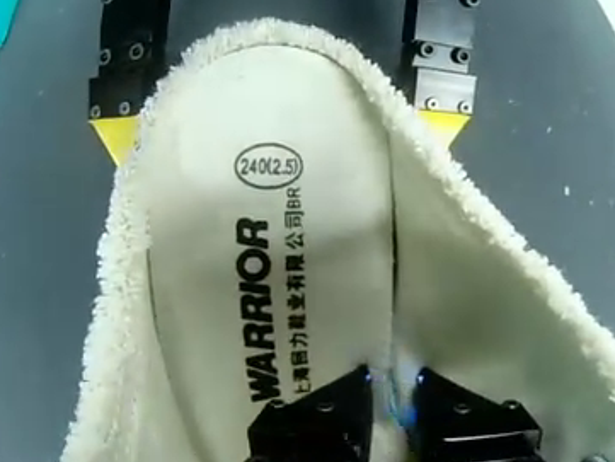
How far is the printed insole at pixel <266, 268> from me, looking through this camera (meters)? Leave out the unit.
0.098
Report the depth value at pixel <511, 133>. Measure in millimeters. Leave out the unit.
132
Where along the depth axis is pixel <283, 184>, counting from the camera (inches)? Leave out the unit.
3.8
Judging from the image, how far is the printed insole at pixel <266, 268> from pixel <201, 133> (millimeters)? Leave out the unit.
40
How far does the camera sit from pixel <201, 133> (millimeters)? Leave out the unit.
92
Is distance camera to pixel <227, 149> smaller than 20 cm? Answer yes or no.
Yes
